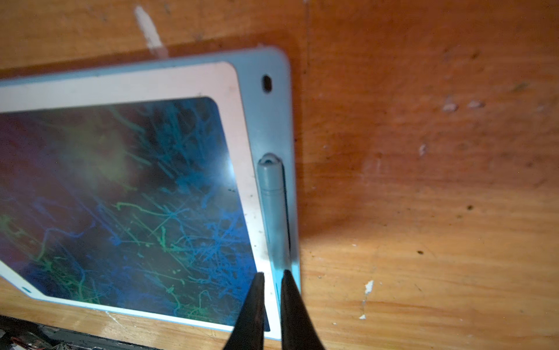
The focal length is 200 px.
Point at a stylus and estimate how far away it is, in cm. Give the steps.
Location: (272, 206)
Opposite edges: (263, 214), (287, 211)
Size in pixels = sqrt((287 - 263)**2 + (214 - 211)**2) = 24 px
Physical size ~ 1.1 cm
Distance = focal length * physical size / size in pixels = 200 * 1.1 / 24 = 9.2 cm
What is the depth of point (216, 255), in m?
0.114
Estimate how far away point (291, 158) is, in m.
0.075
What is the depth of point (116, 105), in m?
0.073
